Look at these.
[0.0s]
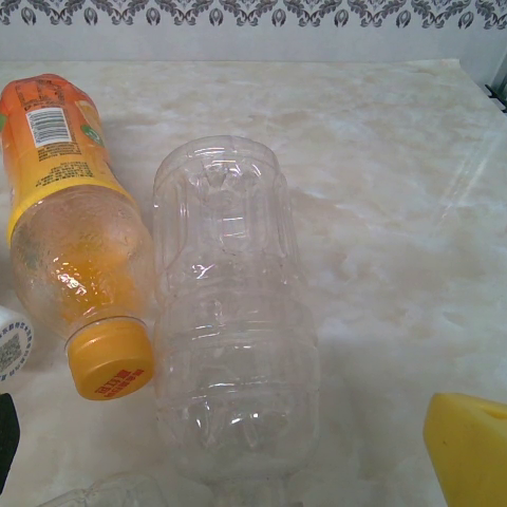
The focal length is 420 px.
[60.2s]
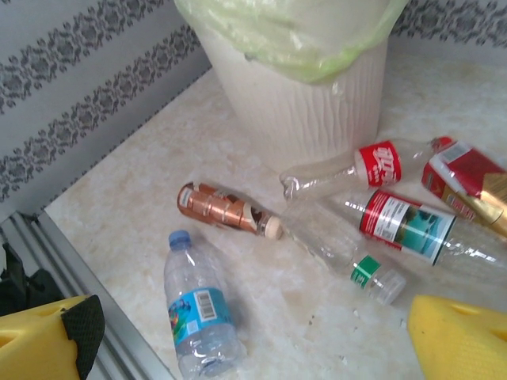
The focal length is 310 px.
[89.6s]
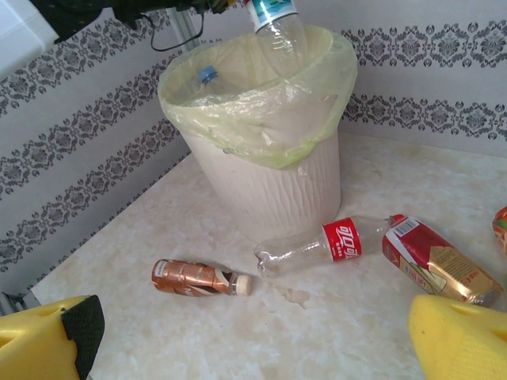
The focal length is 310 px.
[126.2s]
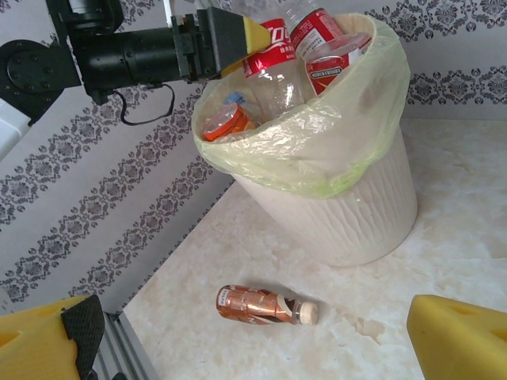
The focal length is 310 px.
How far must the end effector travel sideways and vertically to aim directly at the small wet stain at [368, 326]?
15.9 centimetres to the right and 27.9 centimetres down to line up with the small wet stain at [368, 326].
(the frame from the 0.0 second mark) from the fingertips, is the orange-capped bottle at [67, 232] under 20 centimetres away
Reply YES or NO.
YES
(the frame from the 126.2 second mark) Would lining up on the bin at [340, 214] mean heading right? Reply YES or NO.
YES
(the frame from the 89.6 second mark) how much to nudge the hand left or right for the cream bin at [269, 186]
2.4 centimetres to the right, approximately.
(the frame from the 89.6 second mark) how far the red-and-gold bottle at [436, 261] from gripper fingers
Close to 38.5 centimetres.
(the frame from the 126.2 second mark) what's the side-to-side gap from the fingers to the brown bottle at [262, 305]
Estimate: 1.3 centimetres to the right.
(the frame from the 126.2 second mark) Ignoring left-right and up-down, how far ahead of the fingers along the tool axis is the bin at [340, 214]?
28.0 centimetres or so.
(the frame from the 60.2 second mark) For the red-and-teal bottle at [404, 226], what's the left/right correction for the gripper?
It comes to 17.2 centimetres to the right.
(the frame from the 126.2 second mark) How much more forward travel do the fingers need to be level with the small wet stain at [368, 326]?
Around 23.5 centimetres forward.
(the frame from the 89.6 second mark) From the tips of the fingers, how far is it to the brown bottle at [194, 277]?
The brown bottle at [194, 277] is 43.1 centimetres away.
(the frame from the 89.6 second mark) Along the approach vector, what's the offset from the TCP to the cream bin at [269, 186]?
Estimated 33.7 centimetres.
